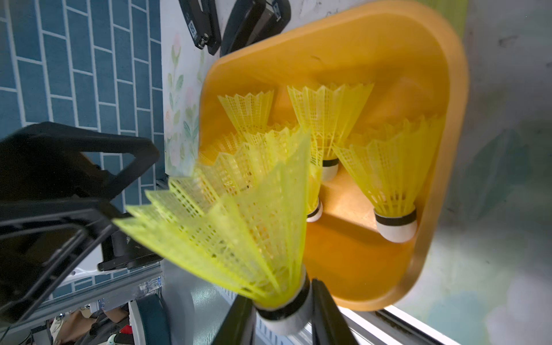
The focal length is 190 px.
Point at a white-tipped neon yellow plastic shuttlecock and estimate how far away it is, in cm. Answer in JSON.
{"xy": [248, 109], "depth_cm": 21.3}
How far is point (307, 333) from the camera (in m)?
0.06
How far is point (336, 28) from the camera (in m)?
0.12
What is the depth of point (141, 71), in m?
0.58
